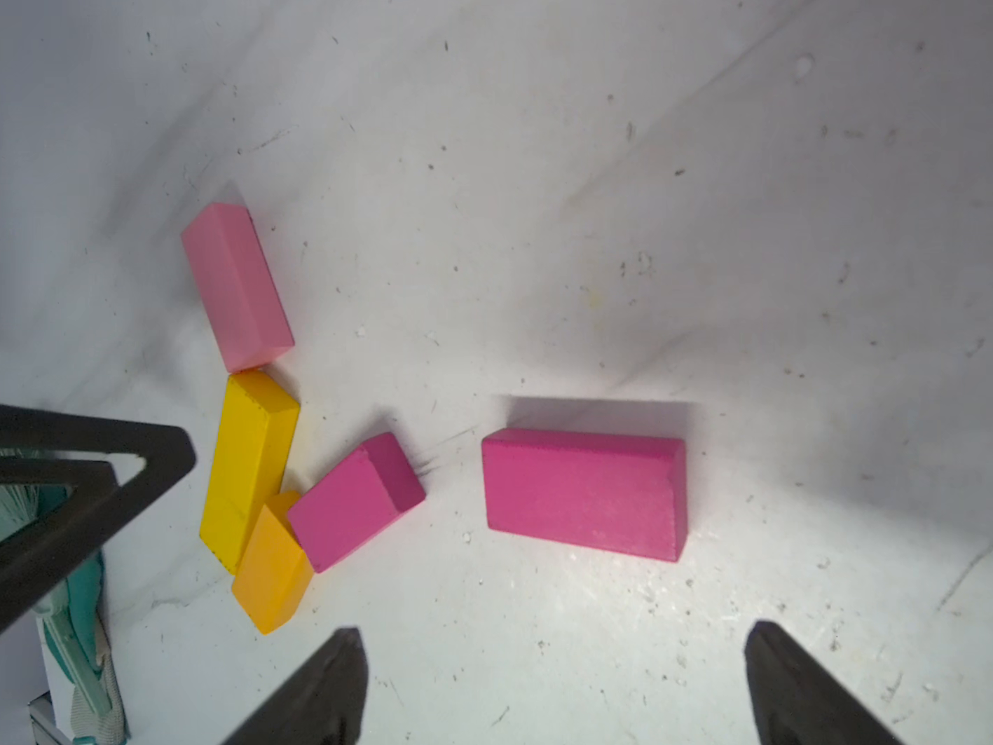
<question>Looking at the magenta block at pixel (371, 489), how wide is it?</question>
<answer>~2.8 cm</answer>
<question>To grasp the yellow block at pixel (258, 422), what opening width is needed?</question>
<answer>~3.3 cm</answer>
<question>How long is the yellow block at pixel (258, 422) in actual size?</question>
<answer>~9.4 cm</answer>
<question>What distance separates the magenta block at pixel (371, 489) from the camera?</question>
<answer>~17.4 cm</answer>
